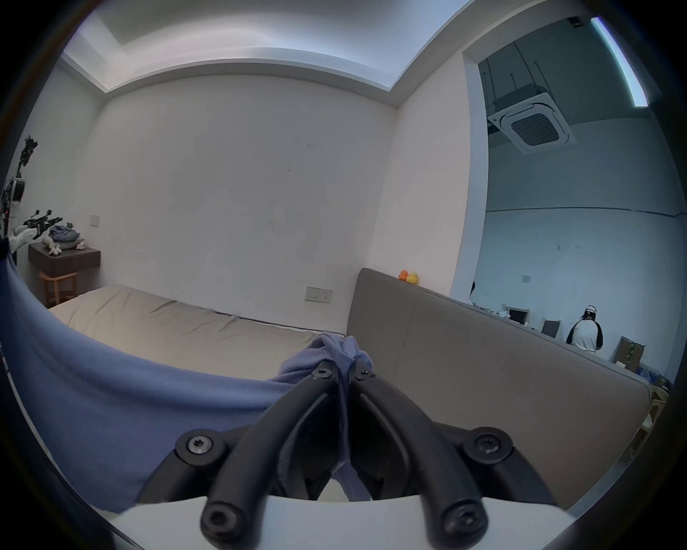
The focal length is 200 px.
Where along the depth axis is point (184, 184), counting from the camera? Answer in a sentence.
Relative to the camera, point (184, 184) sits at a depth of 1035 mm.
What distance is point (432, 359) from the camera at? Answer in a sentence.
From the lens, point (432, 359) is about 545 mm away.
I'd like to know which is nearer the camera: point (451, 282) or point (385, 251). Answer in a sentence.
Checking point (451, 282) against point (385, 251), the one with less depth is point (451, 282).
How far is point (385, 251) away from point (432, 359)? Answer in a sentence.
The vector from point (385, 251) to point (432, 359) has a length of 746 mm.
Distance of point (331, 168) from the lens? Answer in a sentence.
The photo places point (331, 168) at a depth of 1269 mm.
